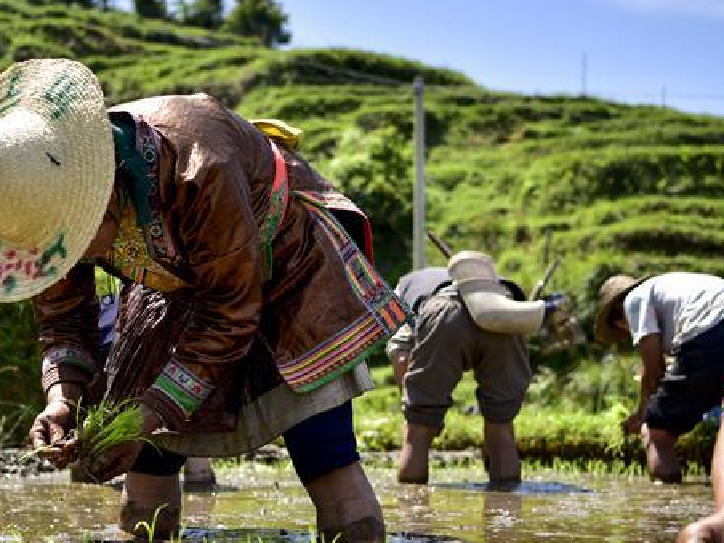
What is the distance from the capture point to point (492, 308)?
22.9ft

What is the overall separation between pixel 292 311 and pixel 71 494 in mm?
2796

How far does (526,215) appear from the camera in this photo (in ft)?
66.9

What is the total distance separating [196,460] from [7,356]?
2.42 meters

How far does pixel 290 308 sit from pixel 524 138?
81.3 feet

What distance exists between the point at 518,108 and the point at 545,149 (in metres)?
4.76

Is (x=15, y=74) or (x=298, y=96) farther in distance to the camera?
(x=298, y=96)

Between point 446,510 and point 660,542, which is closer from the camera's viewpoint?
point 660,542

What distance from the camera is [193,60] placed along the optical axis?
114 feet

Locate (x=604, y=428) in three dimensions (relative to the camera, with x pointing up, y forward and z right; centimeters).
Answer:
(-117, 900, 179)

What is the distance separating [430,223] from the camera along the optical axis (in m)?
22.0

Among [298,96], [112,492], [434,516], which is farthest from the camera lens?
[298,96]

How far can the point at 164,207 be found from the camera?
332cm

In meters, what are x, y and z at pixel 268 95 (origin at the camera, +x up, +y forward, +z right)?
(4.41, 30.17, -2.36)

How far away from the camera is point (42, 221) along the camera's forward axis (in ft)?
10.5

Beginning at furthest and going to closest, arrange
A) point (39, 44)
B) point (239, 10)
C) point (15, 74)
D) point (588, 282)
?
point (239, 10) > point (39, 44) > point (588, 282) > point (15, 74)

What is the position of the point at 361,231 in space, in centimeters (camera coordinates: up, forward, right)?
(13, 403, 0)

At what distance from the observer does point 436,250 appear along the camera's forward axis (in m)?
19.8

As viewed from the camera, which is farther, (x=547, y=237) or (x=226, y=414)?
(x=547, y=237)

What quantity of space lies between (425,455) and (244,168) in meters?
3.95

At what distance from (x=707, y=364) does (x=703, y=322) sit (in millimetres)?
238

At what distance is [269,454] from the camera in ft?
29.2

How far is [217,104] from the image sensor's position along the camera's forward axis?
138 inches
